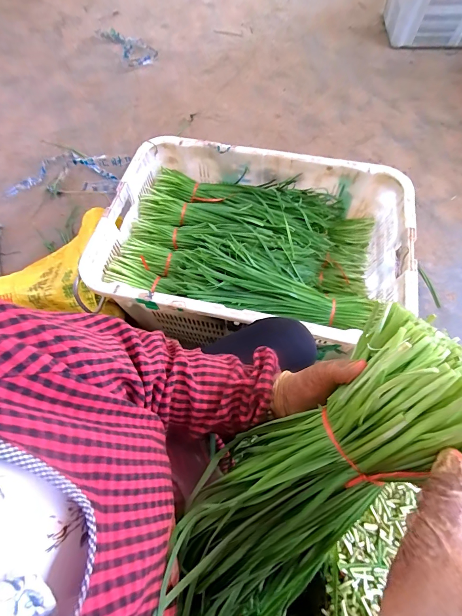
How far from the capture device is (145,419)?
0.981 feet

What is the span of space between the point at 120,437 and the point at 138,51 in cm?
167.3

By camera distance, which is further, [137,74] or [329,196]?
[137,74]

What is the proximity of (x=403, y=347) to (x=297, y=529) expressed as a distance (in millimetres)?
199

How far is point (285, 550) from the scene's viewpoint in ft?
0.95

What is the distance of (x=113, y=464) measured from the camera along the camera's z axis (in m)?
0.24

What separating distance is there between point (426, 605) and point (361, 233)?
759 millimetres

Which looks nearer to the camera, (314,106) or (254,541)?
(254,541)

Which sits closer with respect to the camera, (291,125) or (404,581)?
(404,581)

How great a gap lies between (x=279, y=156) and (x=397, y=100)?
3.172ft

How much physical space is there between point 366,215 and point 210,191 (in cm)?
42.2

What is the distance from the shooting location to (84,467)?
0.22 meters

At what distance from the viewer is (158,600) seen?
24.7 centimetres

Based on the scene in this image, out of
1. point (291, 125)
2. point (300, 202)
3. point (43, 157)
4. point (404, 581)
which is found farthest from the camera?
point (291, 125)

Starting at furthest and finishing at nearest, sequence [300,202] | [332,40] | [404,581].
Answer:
[332,40]
[300,202]
[404,581]

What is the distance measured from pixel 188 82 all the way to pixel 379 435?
1.52 metres

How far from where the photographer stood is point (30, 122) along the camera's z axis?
1.20m

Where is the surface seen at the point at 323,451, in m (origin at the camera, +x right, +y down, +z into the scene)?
(0.080, 0.125, 0.268)

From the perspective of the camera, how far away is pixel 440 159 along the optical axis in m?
1.14

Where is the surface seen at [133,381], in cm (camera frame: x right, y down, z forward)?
(-9.5, 7.2, 30.1)

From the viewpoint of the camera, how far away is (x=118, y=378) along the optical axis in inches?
11.45

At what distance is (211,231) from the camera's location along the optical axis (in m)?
0.75

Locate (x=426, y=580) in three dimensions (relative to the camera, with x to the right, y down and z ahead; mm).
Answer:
(109, 152, 172)
